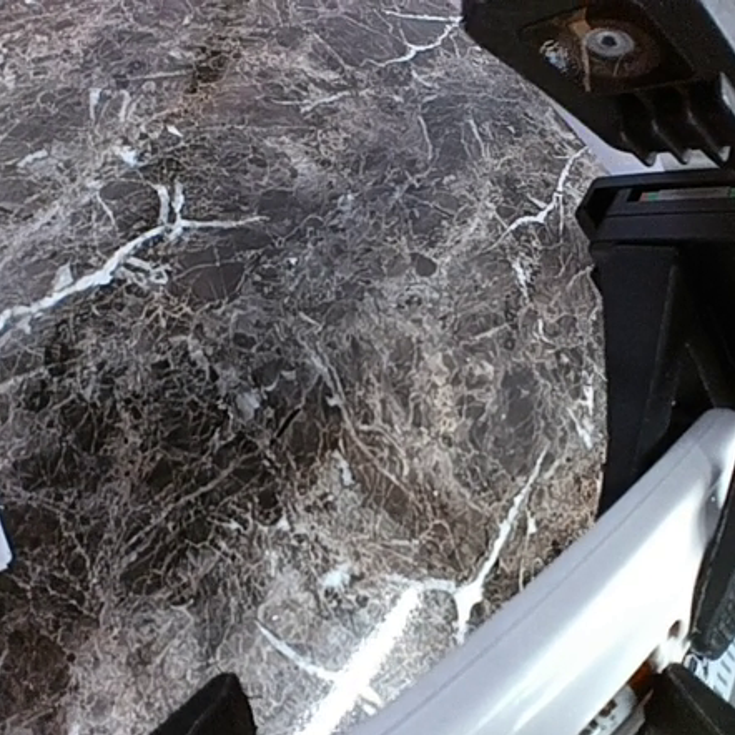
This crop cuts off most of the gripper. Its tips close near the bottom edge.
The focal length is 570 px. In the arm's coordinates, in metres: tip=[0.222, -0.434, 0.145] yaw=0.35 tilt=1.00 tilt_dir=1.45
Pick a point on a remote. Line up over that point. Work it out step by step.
Remote: at (586, 616)
Spot straight below the gripper: (452, 703)
Error right in the image ≈ 0.003 m
Error up in the image ≈ 0.015 m
Image right, in the arm's axes = (cos(yaw), sin(yaw)) = (cos(0.35), sin(0.35)) = (0.939, 0.343)
Image up, in the arm's axes = (-sin(yaw), cos(yaw)) = (-0.343, 0.939)
Move = error right × image right + error up × image up = 0.003 × (0.939, 0.343) + 0.015 × (-0.343, 0.939) = (-0.002, 0.015) m
New position = tip + move = (0.222, -0.434) + (-0.002, 0.015) = (0.220, -0.419) m
Distance to move = √((-0.002)² + 0.015²) = 0.015 m
Lined up before moving (within 0.02 m)? 0.015 < 0.02, so yes
